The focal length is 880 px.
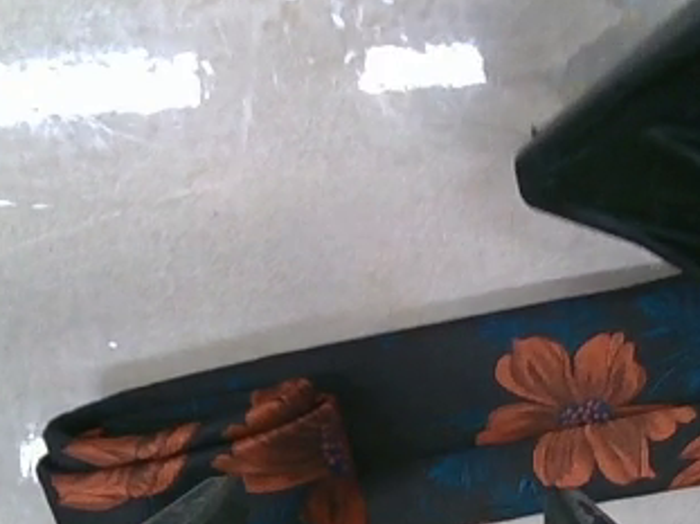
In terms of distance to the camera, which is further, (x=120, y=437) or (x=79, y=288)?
(x=79, y=288)

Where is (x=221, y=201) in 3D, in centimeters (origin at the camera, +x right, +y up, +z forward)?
(-3.0, 1.4, 21.5)

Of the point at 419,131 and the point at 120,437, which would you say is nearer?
the point at 120,437

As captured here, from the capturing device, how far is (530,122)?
212 millimetres

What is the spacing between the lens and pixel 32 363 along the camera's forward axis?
22.0 centimetres

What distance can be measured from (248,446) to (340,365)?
4.4 cm

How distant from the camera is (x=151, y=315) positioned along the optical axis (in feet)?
0.715

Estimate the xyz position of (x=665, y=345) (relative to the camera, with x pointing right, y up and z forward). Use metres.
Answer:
(0.076, -0.020, 0.204)

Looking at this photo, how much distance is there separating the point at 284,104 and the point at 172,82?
26 mm

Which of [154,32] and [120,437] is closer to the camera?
[120,437]

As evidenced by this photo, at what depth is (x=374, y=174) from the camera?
0.702 ft

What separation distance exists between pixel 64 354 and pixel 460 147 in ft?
0.355

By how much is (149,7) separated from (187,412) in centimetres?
9.2

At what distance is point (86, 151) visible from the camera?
0.215m

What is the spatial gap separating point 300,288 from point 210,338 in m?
0.025

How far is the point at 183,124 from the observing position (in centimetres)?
21.3

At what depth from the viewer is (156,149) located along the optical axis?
0.703 ft

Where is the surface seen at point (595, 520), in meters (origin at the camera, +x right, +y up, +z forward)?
(0.034, -0.036, 0.117)

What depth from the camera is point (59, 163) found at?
0.705 feet

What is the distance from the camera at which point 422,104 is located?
0.212 metres

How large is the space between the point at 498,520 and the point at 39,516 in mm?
116
